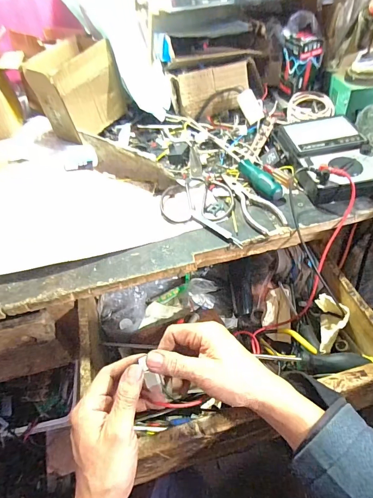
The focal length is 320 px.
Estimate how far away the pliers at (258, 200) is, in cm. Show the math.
Opposite edges: (221, 176), (287, 226)
Physical size parallel to the image plane: about 12.3 cm
Apparent size = sqrt((287 - 221)^2 + (226 - 176)^2) = 83 px
Distance = focal length * physical size / apparent size = 320 * 12.3 / 83 = 47.4 cm
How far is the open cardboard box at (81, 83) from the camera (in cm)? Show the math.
Opposite edges: (55, 43), (103, 131)
Physical size parallel to the image plane: about 20.3 cm
Apparent size = sqrt((103 - 55)^2 + (131 - 43)^2) = 100 px
Distance = focal length * physical size / apparent size = 320 * 20.3 / 100 = 65.0 cm
